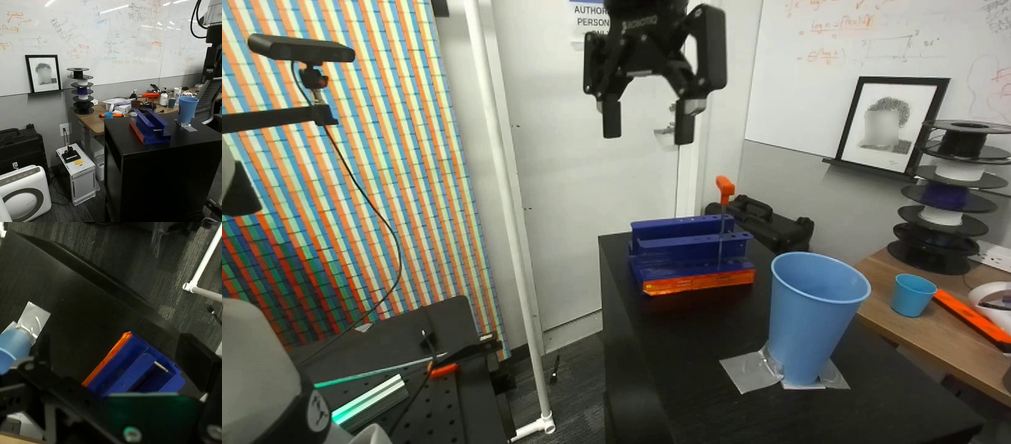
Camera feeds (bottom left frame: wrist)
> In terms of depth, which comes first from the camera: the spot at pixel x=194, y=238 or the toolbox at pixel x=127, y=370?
The toolbox at pixel x=127, y=370.
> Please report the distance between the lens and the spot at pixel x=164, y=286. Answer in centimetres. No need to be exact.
147 centimetres.
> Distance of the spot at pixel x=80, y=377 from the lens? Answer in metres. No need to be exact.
0.47 metres.
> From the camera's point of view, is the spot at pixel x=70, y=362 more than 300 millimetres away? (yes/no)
Yes.
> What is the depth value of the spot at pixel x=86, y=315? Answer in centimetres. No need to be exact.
43 centimetres.
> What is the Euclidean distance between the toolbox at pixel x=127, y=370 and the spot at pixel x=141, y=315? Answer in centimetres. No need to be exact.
11 centimetres.
